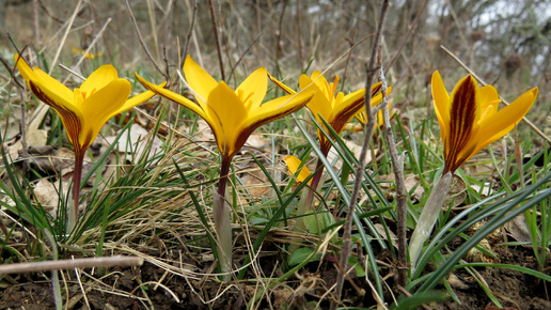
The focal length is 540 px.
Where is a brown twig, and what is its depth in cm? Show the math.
Pixel: (397, 179)
Edges: (380, 44), (404, 285)
Apparent span = √((404 - 380)² + (285 - 44)²) = 242 px
Actual span ≈ 8.1 cm
Depth = focal length · actual span / apparent span = 540 · 8.1 / 242 = 18.1 cm
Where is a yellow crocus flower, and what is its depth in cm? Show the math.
Pixel: (230, 126)
Edges: (225, 280), (230, 88)
Apparent span = √((230 - 225)² + (280 - 88)²) = 192 px
Actual span ≈ 6.3 cm
Depth = focal length · actual span / apparent span = 540 · 6.3 / 192 = 17.7 cm
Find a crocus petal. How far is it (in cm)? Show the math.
Pixel: (460, 122)
Edges: (452, 170), (469, 75)
Apparent span = √((469 - 452)² + (170 - 75)²) = 97 px
Actual span ≈ 3.2 cm
Depth = focal length · actual span / apparent span = 540 · 3.2 / 97 = 17.8 cm
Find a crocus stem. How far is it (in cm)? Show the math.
Pixel: (223, 222)
Edges: (222, 158), (225, 281)
Apparent span = √((225 - 222)² + (281 - 158)²) = 123 px
Actual span ≈ 4.3 cm
Depth = focal length · actual span / apparent span = 540 · 4.3 / 123 = 18.9 cm
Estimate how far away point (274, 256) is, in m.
0.220
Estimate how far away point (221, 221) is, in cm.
18.9
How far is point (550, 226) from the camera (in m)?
0.201
